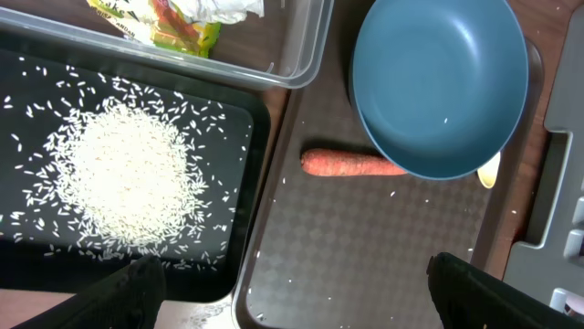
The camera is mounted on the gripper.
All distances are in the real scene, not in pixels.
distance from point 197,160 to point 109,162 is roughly 8 centimeters
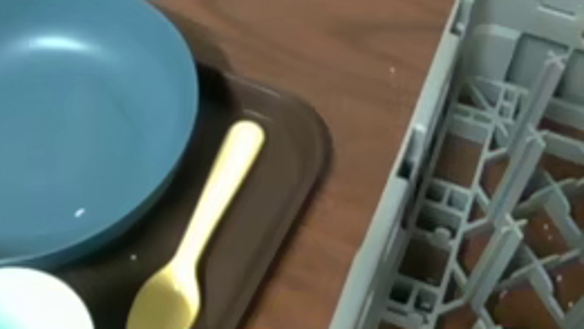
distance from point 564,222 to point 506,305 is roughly 6 centimeters
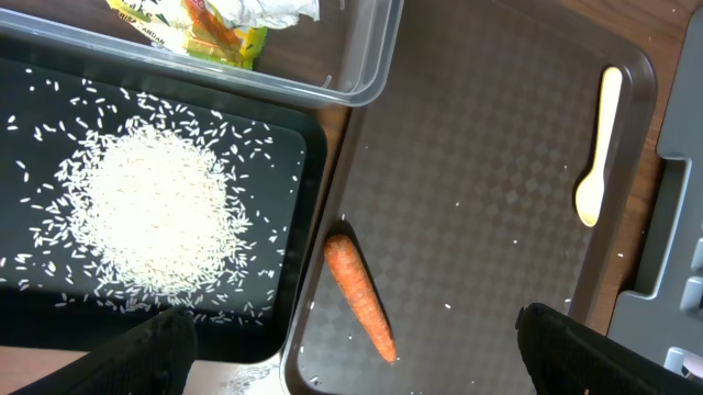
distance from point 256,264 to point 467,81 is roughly 24 centimeters
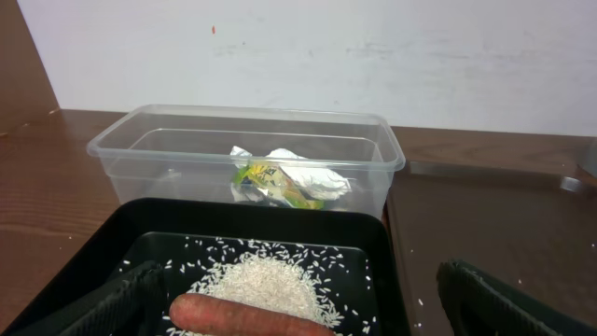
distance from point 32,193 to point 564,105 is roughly 89 centimeters
